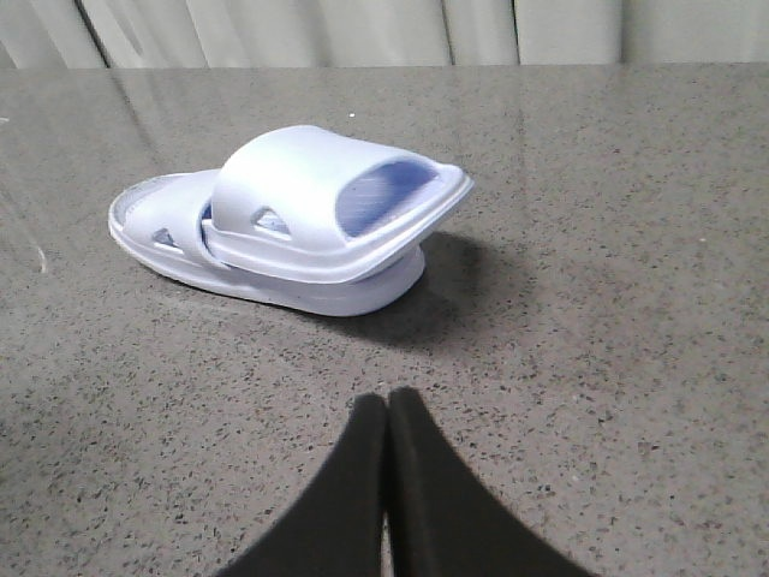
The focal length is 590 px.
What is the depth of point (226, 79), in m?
0.752
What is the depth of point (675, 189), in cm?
37.1
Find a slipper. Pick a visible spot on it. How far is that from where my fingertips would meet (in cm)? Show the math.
Where the fingertips would meet: pixel (392, 435), depth ≈ 11.7 cm
Slipper: pixel (314, 219), depth ≈ 27.1 cm
Ahead = object depth - fingertip depth = 27.1 - 11.7 = 15.4 cm
Right of the fingertips ≈ -3.5 cm
Down from the fingertips ≈ -5.8 cm
Straight-line distance = √(ahead² + right² + down²) = √(15.4² + (-3.5)² + (-5.8)²) = 16.8 cm
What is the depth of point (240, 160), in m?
0.306
